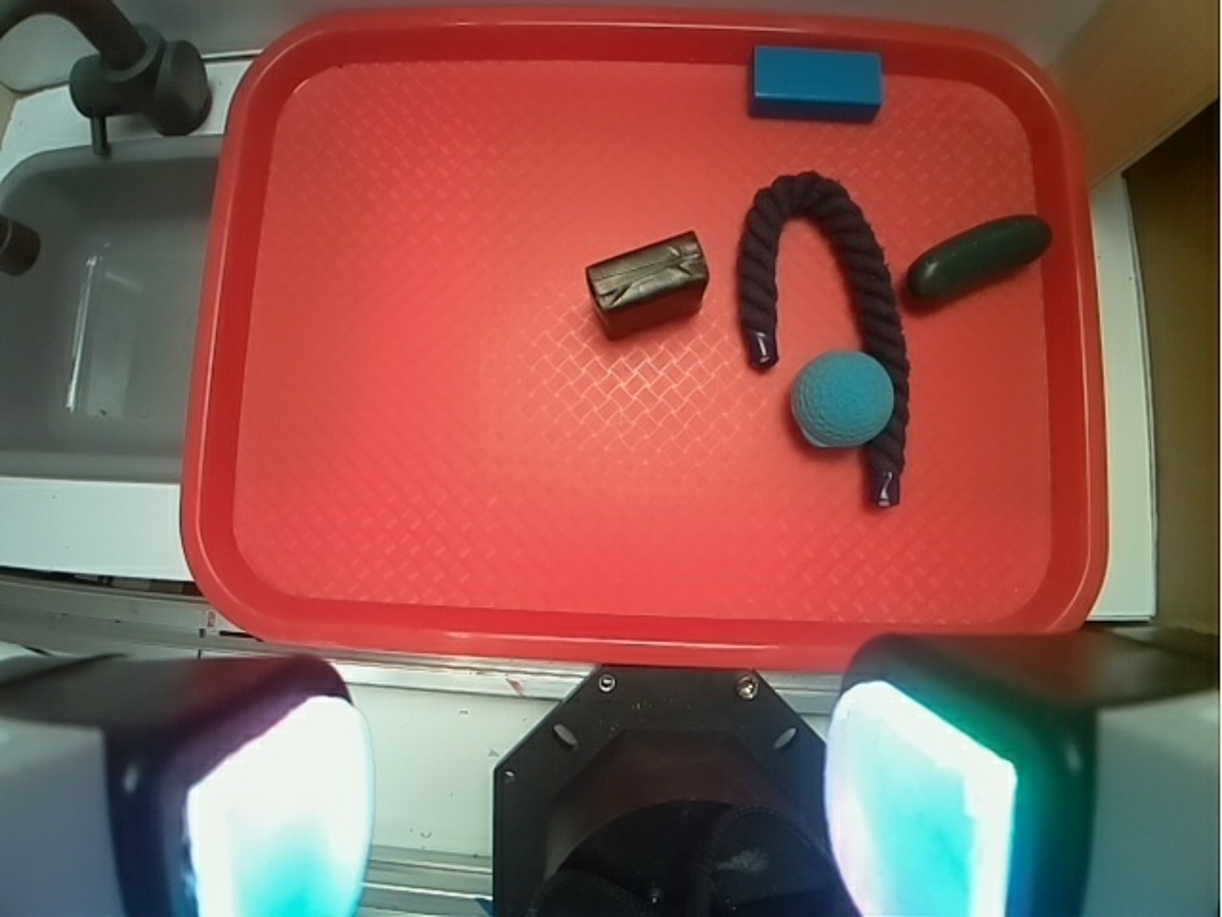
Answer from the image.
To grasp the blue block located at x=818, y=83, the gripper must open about 3.3cm.
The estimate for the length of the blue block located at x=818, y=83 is 6.5cm.
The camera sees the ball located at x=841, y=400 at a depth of 25.4cm.
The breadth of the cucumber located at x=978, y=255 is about 2.5cm.
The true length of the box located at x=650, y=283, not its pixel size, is 4.9cm.
